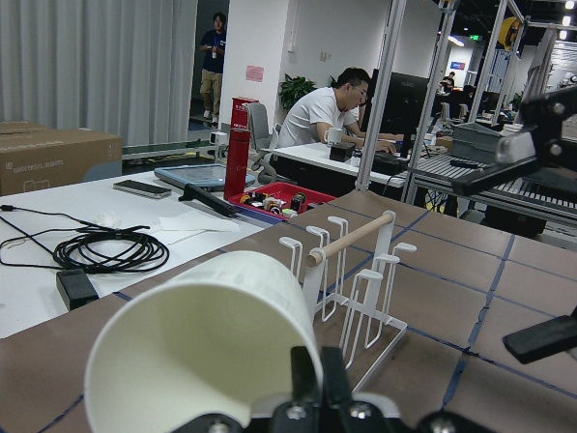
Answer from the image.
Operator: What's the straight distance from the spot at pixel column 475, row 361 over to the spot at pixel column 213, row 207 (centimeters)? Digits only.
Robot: 84.0
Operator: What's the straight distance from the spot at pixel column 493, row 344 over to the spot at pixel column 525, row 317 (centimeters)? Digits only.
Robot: 14.6
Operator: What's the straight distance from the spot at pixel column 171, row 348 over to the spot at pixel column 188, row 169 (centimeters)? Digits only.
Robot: 140.2
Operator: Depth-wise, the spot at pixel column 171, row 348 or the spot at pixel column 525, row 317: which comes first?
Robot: spot at pixel column 171, row 348
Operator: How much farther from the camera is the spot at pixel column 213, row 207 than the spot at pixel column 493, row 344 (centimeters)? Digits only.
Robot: 59.6
